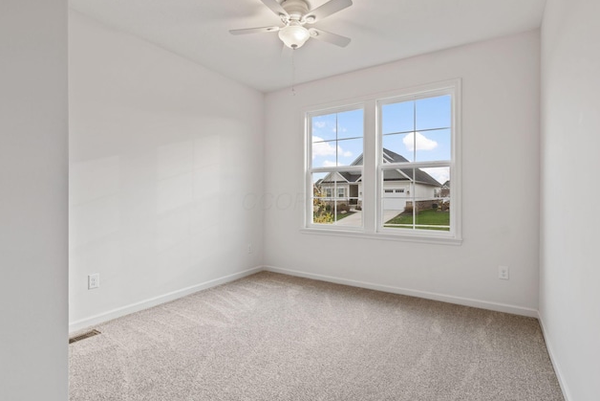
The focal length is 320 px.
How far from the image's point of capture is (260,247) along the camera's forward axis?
4.66 meters

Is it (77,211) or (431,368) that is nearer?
(431,368)

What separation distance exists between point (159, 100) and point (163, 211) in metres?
1.15

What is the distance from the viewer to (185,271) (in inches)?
141

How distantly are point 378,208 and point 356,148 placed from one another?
2.66 ft

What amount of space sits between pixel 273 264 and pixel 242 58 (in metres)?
2.76

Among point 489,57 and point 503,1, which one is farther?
point 489,57

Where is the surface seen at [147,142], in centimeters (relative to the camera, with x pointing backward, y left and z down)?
(-318, 153, -58)

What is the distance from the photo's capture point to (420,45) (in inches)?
127

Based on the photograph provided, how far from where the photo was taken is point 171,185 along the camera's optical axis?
11.2ft

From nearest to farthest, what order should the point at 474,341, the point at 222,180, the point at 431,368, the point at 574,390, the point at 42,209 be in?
1. the point at 42,209
2. the point at 574,390
3. the point at 431,368
4. the point at 474,341
5. the point at 222,180

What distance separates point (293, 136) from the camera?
4446mm

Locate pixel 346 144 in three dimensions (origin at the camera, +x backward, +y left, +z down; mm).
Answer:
(-4129, -606, -736)

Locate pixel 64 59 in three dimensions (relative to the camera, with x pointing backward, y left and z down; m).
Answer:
(-1.01, 0.75, -0.45)

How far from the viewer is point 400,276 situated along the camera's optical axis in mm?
3624

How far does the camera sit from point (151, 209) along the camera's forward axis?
323 cm

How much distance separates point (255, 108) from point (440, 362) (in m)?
3.76

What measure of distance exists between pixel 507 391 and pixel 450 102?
8.86 ft

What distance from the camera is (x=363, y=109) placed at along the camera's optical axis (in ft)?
12.8

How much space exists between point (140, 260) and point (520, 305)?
12.1 ft

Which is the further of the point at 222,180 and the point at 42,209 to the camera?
the point at 222,180

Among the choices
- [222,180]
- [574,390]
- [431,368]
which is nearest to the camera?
[574,390]

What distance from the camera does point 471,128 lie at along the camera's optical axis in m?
3.21
